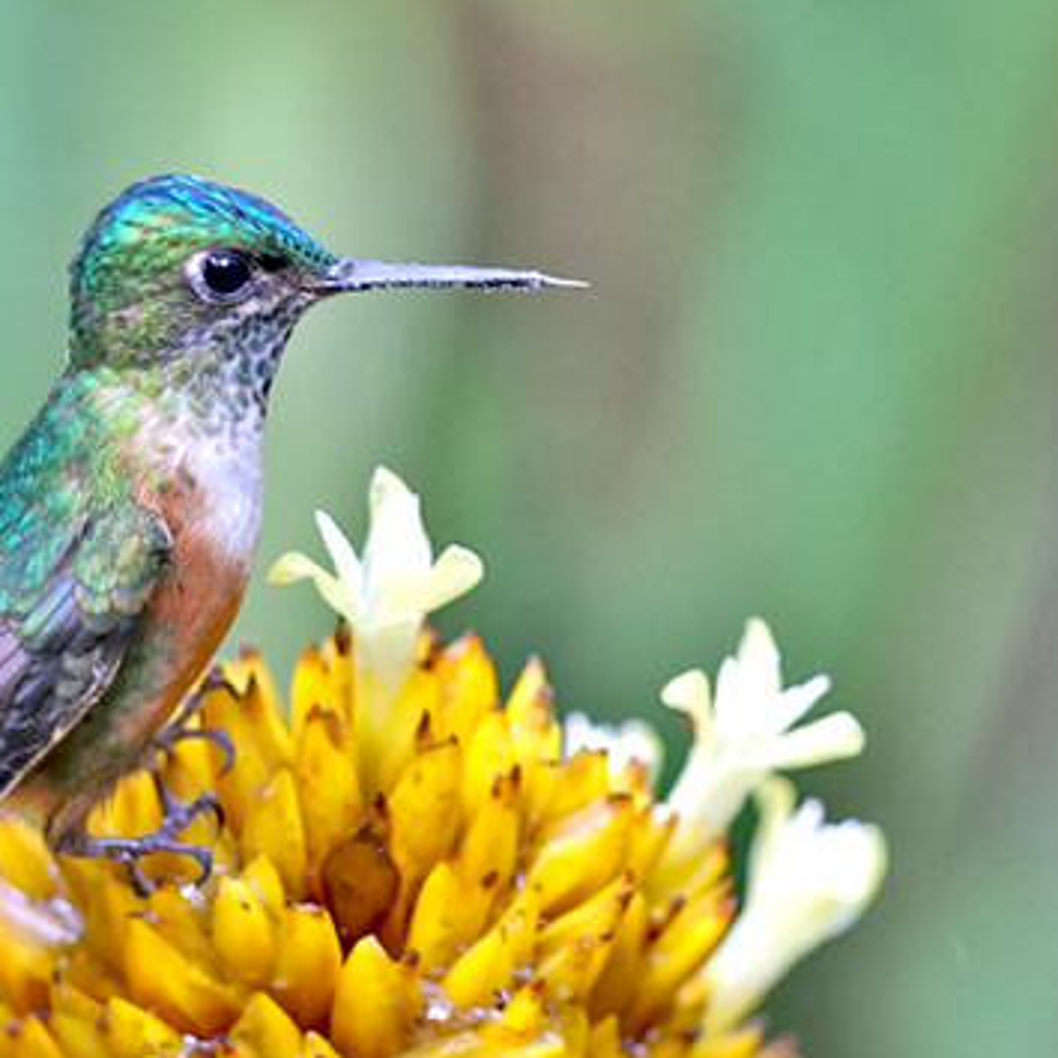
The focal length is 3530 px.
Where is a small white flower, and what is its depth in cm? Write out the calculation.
Pixel: (384, 584)
Opposite edges: (372, 718), (390, 473)
Apparent size = sqrt((390 - 372)**2 + (718 - 473)**2) = 246 px
Real size ~ 1.7 cm
Depth = focal length * real size / apparent size = 3530 * 1.7 / 246 = 24.4 cm
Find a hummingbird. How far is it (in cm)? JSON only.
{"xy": [52, 599], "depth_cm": 22.7}
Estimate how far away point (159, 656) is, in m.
0.23
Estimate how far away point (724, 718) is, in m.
0.26
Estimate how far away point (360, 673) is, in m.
0.25
